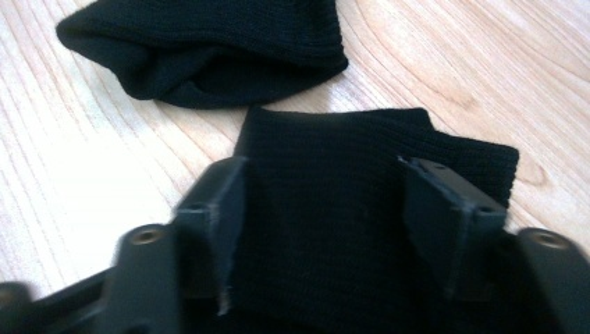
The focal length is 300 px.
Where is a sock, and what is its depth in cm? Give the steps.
Pixel: (198, 53)
Endpoints: (81, 54), (343, 54)
Span in the image = 343 − 81 = 262 px
Actual span ≈ 9.2 cm
Depth = focal length × actual span ÷ span in the image = 300 × 9.2 ÷ 262 = 10.5 cm
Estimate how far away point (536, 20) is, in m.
0.157
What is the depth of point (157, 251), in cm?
5.8
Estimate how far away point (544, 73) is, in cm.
14.4
